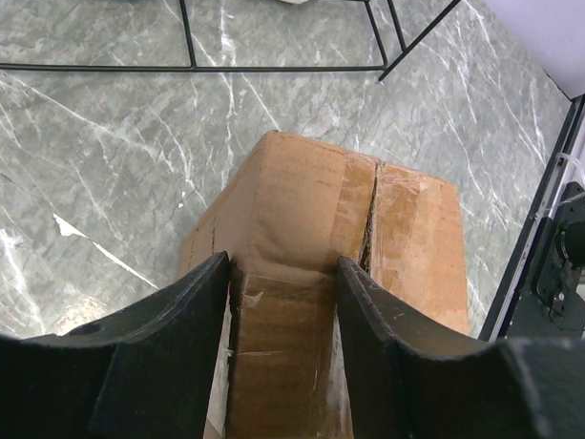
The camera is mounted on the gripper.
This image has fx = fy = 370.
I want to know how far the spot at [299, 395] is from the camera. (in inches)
4.9 in.
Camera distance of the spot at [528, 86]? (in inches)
About 22.1 in from the camera.
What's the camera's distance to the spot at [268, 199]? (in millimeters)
It's roughly 132 mm from the lens.
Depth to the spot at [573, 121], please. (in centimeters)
It's 59.4 cm away.
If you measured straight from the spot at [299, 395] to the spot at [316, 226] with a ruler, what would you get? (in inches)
Close to 2.3 in.
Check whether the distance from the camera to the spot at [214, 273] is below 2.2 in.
No
